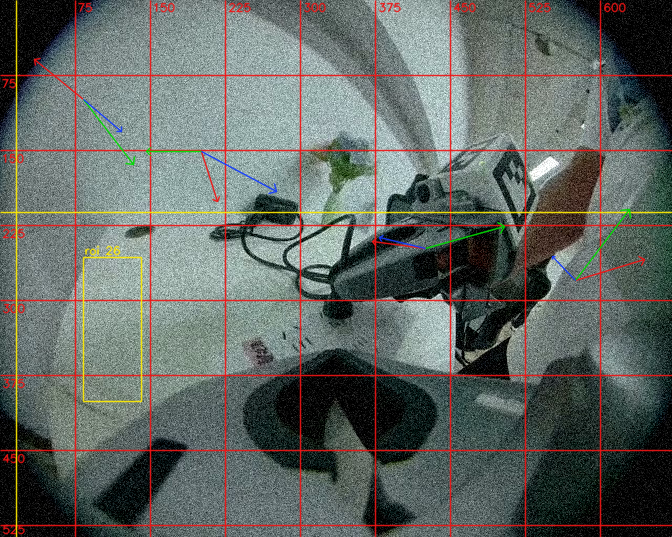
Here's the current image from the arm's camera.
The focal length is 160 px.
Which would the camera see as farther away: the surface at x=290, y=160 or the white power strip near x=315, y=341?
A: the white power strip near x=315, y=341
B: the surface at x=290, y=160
B
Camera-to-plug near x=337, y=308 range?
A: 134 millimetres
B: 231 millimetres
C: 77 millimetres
A
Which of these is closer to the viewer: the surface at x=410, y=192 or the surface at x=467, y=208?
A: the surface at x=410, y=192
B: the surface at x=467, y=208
B
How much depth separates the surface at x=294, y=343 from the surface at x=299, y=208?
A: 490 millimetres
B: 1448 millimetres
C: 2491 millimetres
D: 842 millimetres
A
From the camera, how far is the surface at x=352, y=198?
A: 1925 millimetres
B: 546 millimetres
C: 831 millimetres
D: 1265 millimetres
C
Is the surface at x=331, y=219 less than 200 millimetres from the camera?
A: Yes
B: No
B
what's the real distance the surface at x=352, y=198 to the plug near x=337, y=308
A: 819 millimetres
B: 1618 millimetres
A
